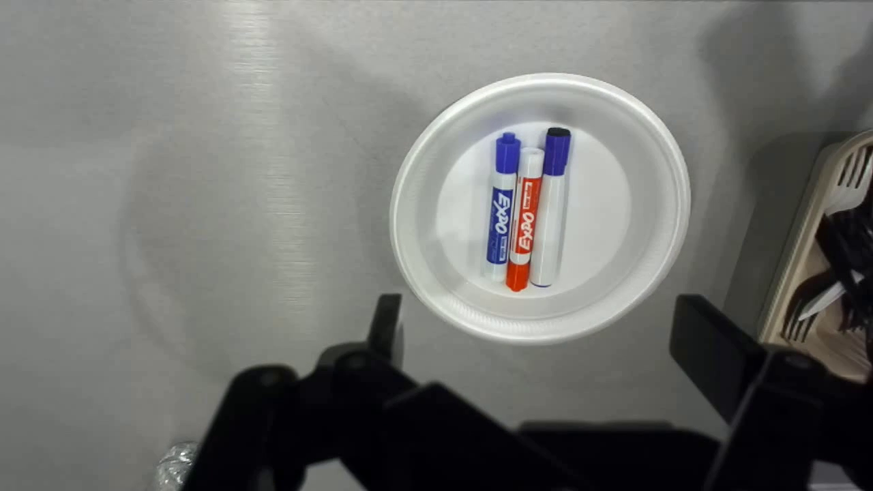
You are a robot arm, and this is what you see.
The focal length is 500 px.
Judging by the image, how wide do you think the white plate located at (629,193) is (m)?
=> I'd say 0.22 m.
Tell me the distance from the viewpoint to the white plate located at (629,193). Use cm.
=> The white plate located at (629,193) sits about 39 cm away.
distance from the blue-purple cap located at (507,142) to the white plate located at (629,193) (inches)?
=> Close to 4 in.
